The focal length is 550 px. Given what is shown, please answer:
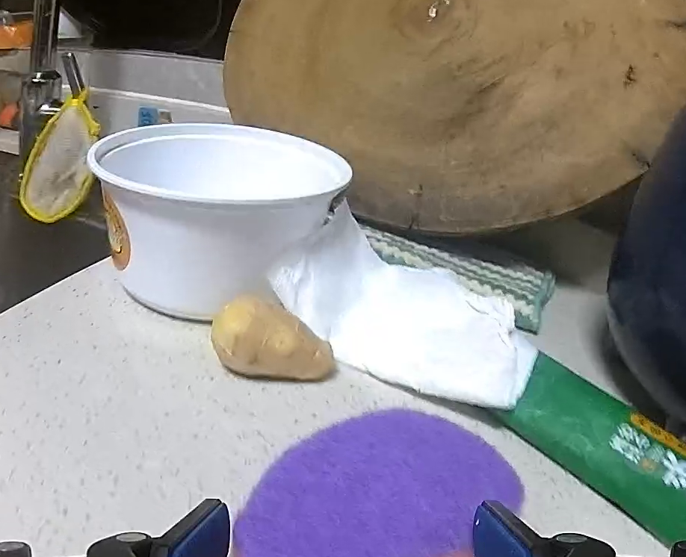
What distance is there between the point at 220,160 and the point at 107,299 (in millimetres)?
120

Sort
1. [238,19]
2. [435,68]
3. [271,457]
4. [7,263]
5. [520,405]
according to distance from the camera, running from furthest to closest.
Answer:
1. [7,263]
2. [238,19]
3. [435,68]
4. [520,405]
5. [271,457]

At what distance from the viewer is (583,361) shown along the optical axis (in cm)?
33.7

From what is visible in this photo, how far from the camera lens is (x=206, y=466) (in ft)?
0.663

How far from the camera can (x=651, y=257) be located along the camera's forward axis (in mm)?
270

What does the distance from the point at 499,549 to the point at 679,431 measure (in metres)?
0.218

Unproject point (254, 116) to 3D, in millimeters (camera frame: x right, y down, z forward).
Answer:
(-77, -145, 474)

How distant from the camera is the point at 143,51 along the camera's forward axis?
22.99 inches

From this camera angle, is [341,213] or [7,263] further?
[7,263]

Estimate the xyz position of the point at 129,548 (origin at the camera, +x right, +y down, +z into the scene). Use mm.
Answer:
(-39, 47, 86)

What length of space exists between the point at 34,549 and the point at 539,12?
1.443 ft

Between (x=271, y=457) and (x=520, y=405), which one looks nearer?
(x=271, y=457)

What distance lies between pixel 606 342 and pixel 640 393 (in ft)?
0.197

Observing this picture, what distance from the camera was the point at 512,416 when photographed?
248 millimetres

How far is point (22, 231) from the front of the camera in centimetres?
51.2

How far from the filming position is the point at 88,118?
0.453m

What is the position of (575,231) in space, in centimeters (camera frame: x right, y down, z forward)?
(19.4, -4.5, 44.2)

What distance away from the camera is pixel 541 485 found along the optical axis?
0.735ft

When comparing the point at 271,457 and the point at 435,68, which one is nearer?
the point at 271,457

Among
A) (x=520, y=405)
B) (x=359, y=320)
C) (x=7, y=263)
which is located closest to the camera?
(x=520, y=405)

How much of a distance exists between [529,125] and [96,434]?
1.103ft

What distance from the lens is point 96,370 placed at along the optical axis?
240mm

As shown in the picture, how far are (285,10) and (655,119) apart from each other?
1.042 ft
